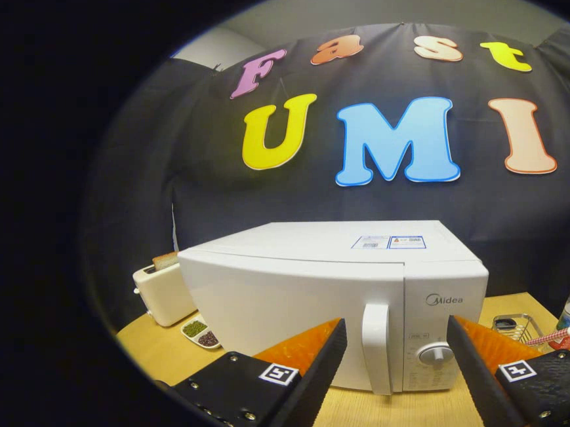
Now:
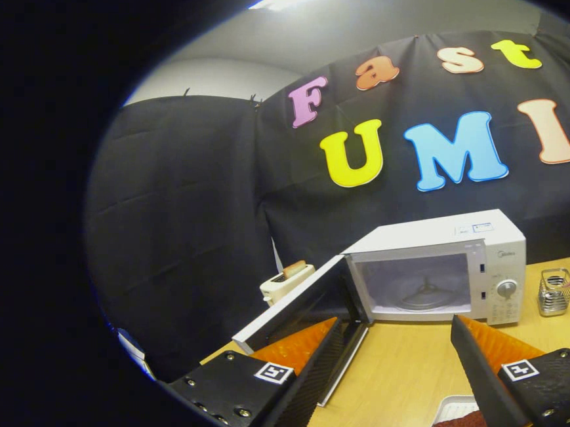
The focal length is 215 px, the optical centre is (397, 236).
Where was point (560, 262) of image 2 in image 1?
[512, 300]
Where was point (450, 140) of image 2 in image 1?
[392, 125]
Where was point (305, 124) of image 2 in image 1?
[243, 95]
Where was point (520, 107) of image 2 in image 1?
[492, 103]
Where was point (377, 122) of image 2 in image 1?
[312, 96]
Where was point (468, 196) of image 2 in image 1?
[401, 199]
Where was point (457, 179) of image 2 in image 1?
[389, 176]
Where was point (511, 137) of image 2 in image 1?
[473, 134]
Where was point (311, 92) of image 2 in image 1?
[264, 64]
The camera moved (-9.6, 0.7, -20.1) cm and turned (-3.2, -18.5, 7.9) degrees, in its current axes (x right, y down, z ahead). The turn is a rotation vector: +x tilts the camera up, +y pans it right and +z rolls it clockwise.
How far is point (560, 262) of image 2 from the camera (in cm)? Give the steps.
Same point in image 1: (512, 300)
Lens distortion: too large to triangulate
Depth by eye ~ 58.5 cm
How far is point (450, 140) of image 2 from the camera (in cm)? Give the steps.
Same point in image 1: (392, 125)
Lens distortion: too large to triangulate
Depth by eye ~ 71.7 cm
